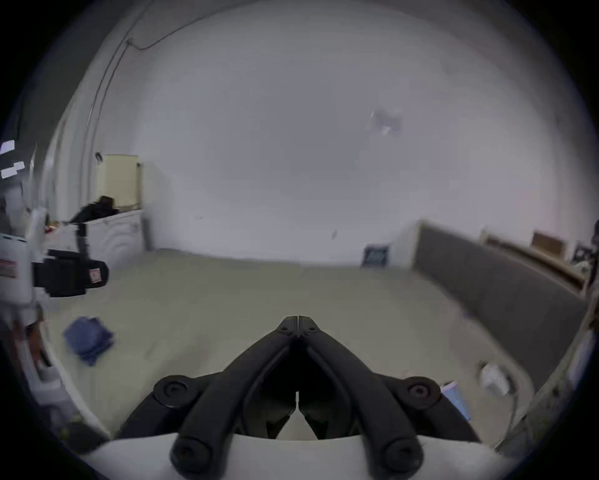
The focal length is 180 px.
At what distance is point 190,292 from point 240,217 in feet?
1.938

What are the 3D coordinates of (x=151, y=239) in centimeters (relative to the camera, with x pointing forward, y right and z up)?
(117.3, -126.1, 1.1)

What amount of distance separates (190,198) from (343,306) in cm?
121.8

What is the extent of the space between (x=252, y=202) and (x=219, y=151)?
1.477 feet

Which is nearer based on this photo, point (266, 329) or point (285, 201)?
point (266, 329)

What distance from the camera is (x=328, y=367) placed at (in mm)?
62

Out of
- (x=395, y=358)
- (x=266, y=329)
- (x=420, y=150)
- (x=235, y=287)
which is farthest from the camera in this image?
(x=420, y=150)

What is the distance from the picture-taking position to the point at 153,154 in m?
1.048

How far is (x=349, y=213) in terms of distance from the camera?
112.3cm

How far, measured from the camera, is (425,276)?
840 millimetres

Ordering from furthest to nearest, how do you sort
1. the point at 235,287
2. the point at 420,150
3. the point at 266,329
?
1. the point at 420,150
2. the point at 235,287
3. the point at 266,329

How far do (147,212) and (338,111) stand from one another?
170.1cm

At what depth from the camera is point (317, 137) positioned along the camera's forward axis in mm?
1031

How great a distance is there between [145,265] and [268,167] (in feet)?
3.572

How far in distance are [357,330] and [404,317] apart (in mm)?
239

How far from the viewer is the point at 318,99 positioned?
0.969 meters

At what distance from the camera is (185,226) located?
1156mm

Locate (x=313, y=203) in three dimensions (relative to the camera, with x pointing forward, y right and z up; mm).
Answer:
(1116, 87, 237)

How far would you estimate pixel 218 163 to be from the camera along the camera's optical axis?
1066 millimetres

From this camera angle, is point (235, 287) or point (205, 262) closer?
point (235, 287)

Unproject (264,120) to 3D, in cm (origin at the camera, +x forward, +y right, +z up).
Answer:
(100.9, -23.9, 80.6)

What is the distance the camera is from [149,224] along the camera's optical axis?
1.153m

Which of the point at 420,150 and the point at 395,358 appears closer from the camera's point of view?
the point at 395,358
